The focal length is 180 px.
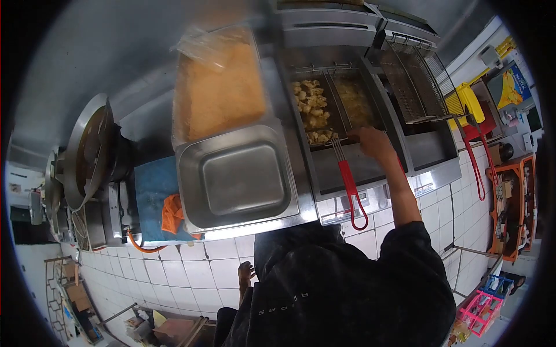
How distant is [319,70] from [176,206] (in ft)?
2.571

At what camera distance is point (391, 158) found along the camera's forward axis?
1.065 ft

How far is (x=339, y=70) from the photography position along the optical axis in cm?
67.5

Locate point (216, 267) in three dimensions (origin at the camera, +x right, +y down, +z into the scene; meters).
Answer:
(-0.539, 0.799, 1.355)

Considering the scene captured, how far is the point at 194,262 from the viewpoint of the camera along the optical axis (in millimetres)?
1384

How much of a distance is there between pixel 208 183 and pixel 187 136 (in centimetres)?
18.7

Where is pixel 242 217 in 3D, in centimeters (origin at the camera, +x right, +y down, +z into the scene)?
(-11.6, 13.2, 55.9)

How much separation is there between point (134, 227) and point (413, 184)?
1.483m

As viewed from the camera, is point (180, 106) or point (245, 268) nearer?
point (180, 106)

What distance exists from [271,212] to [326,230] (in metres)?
0.182

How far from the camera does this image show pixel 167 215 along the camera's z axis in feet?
1.925

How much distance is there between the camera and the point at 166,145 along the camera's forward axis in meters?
0.683

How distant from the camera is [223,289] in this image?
132.7cm

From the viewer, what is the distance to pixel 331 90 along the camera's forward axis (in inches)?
25.38

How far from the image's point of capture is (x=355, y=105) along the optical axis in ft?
2.265

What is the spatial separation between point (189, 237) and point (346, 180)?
22.79 inches

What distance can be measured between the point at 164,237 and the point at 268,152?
528mm

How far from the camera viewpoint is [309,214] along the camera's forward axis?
57.5 cm

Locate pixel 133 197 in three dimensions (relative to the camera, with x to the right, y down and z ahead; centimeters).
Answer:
(-67.1, 9.4, 61.8)
